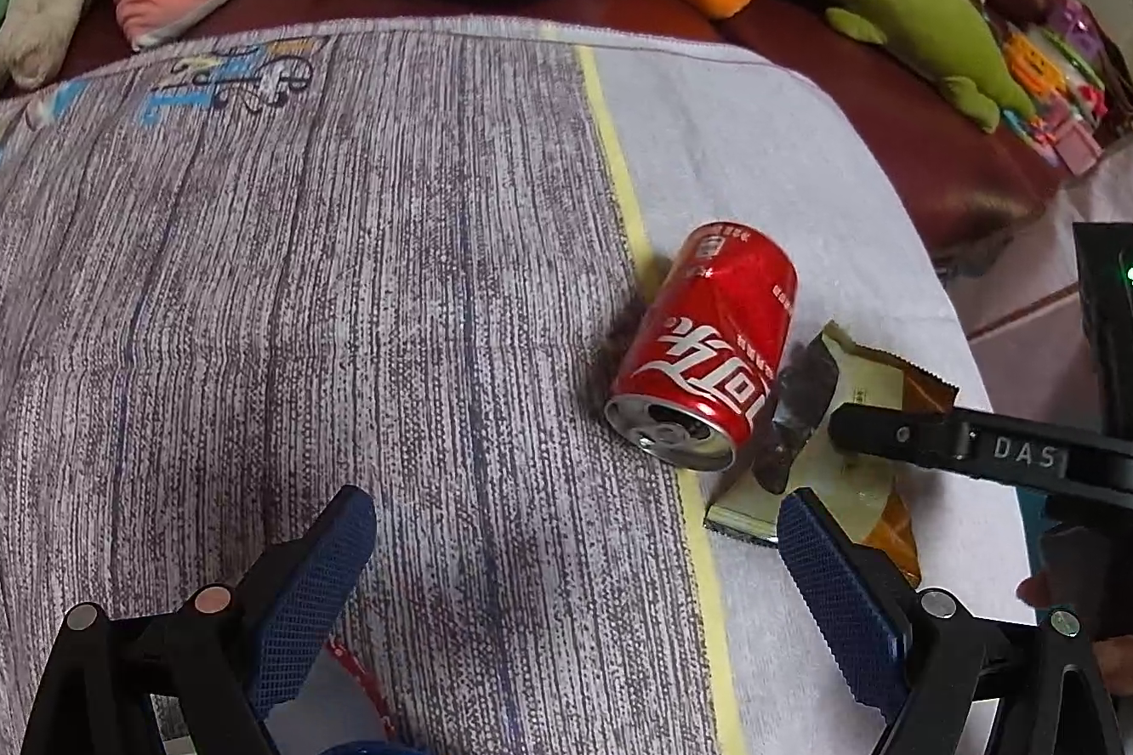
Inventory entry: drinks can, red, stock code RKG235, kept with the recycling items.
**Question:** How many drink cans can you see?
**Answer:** Just one

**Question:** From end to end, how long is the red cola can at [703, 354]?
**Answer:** Estimated 0.103 metres.

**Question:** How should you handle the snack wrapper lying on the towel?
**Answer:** Pinch it gently by an edge, since the thin wrapper can crumple or tear easily.

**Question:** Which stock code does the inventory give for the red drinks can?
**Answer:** The stock code for the red drinks can is RKG235.

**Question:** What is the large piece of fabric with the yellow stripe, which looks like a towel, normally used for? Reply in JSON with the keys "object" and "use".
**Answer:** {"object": "towel", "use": "drying things"}

